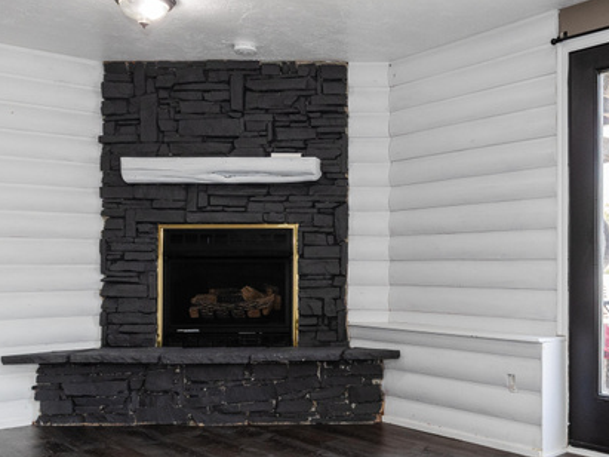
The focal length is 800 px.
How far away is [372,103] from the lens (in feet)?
18.6

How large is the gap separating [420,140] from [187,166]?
158 centimetres

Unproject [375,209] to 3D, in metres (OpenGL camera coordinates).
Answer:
(0.51, 0.13, -5.67)

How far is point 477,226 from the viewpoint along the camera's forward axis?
16.0ft

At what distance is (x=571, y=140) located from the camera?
4251mm

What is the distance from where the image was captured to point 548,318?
439cm

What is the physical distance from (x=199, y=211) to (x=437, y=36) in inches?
81.6

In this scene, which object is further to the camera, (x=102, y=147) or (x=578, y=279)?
(x=102, y=147)

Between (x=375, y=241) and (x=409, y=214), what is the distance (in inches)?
13.7

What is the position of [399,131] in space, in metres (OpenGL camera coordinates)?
(0.66, 0.67, -5.53)

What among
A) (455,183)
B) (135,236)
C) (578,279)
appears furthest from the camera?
(135,236)

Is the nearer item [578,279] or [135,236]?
[578,279]

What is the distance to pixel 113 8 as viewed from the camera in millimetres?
4703

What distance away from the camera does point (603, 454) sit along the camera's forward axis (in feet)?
13.3

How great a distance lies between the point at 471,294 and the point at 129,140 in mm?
2648

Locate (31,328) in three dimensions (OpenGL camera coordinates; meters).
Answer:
(-1.72, -0.64, -5.84)

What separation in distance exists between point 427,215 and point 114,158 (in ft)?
7.38

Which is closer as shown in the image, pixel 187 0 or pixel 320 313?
pixel 187 0

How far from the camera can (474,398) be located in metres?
4.65

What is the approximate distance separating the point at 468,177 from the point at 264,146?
5.00 feet

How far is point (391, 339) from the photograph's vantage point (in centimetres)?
528

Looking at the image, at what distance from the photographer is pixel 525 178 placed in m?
4.53

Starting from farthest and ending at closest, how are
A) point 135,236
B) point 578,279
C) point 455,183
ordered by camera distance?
point 135,236, point 455,183, point 578,279
